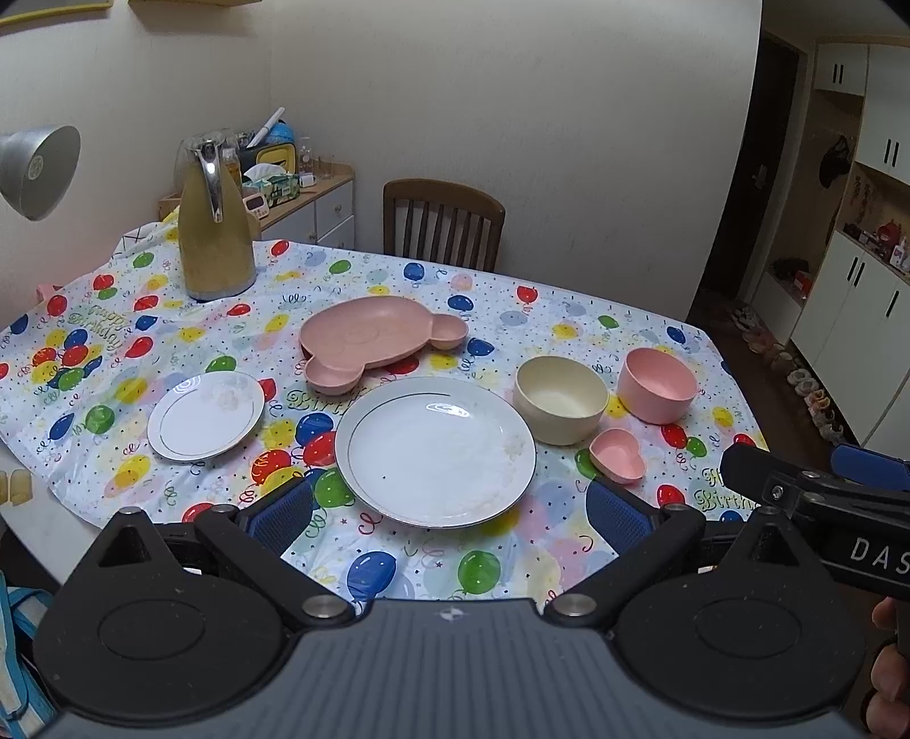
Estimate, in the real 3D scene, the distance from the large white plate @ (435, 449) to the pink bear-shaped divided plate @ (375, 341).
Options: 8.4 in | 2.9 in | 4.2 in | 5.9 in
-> 8.4 in
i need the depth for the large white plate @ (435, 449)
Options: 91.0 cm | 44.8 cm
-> 44.8 cm
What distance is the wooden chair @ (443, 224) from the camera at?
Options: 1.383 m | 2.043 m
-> 1.383 m
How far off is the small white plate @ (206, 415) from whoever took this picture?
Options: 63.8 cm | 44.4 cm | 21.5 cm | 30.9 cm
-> 44.4 cm
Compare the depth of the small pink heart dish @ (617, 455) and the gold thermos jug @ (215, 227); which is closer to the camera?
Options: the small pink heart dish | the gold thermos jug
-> the small pink heart dish
